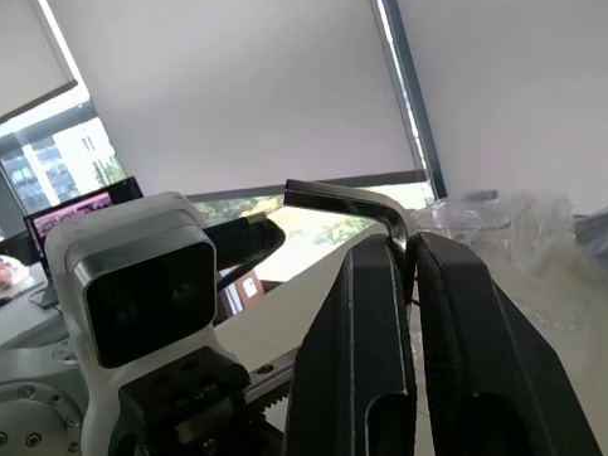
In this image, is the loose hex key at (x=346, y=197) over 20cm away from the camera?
No.
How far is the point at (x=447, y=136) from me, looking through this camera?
89.9cm.
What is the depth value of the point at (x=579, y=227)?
54.2cm.
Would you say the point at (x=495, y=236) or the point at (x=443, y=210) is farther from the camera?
The point at (x=443, y=210).
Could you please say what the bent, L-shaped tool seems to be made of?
It seems to be made of shiny metal.
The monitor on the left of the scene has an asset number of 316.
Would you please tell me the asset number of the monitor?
316
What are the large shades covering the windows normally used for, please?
Blocking out sunlight
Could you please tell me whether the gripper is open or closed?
Closed on an object
